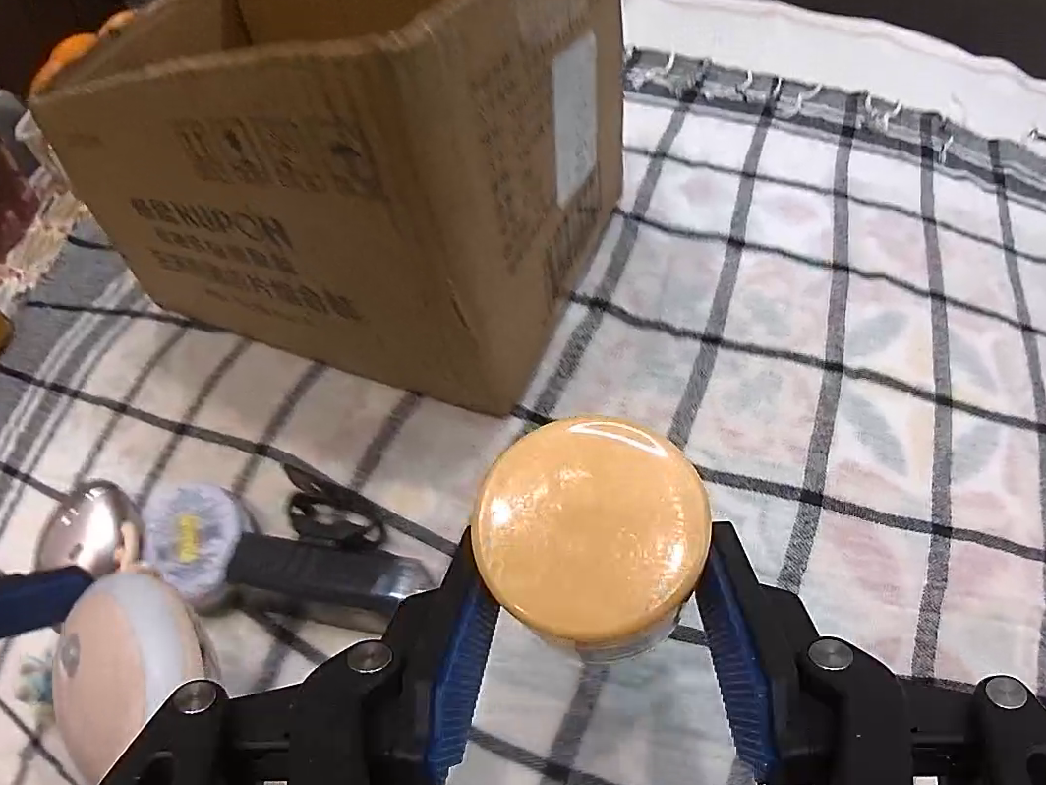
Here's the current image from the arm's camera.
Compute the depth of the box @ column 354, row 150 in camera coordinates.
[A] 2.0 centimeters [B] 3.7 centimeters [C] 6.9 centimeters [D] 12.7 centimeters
D

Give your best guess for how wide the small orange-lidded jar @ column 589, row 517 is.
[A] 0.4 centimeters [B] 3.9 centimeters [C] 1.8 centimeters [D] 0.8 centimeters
B

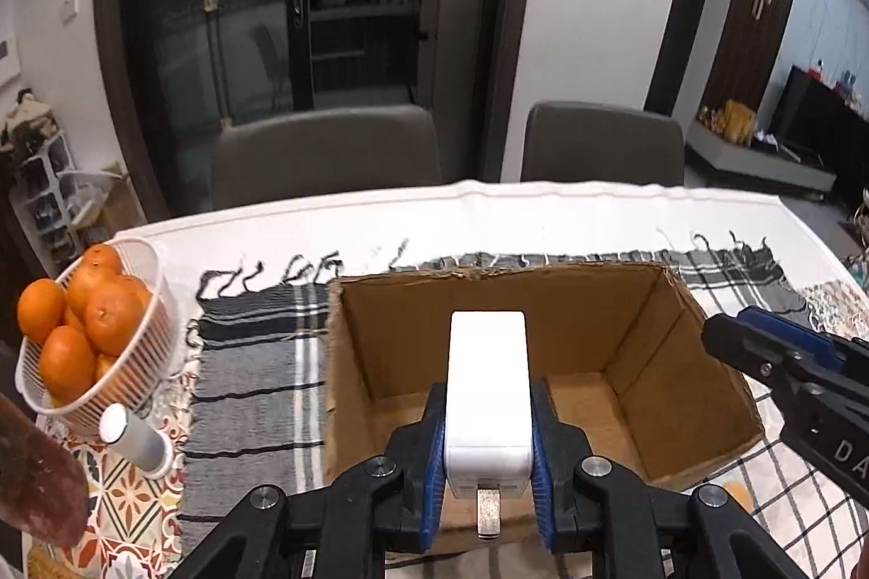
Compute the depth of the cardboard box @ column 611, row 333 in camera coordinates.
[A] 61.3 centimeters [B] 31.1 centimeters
B

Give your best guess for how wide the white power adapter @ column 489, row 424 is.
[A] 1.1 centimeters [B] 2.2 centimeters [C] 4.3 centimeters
B

